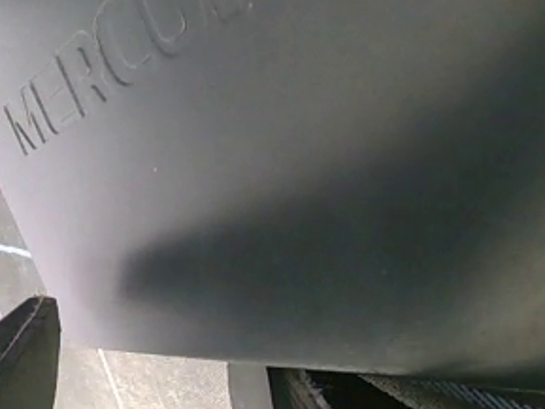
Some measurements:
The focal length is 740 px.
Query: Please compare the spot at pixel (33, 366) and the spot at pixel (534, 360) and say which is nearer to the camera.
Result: spot at pixel (534, 360)
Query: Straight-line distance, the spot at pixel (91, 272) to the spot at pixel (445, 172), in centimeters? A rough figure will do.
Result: 9
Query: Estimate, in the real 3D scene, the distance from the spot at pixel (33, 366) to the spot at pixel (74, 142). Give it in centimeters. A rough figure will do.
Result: 4
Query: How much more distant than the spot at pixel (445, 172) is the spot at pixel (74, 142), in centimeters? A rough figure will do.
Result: 5
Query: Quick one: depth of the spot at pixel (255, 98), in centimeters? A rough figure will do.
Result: 9
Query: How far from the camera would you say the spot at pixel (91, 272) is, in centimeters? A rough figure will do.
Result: 14
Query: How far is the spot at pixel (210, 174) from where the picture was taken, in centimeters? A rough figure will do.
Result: 10
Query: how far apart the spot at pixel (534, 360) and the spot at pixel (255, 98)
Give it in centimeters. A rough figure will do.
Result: 4
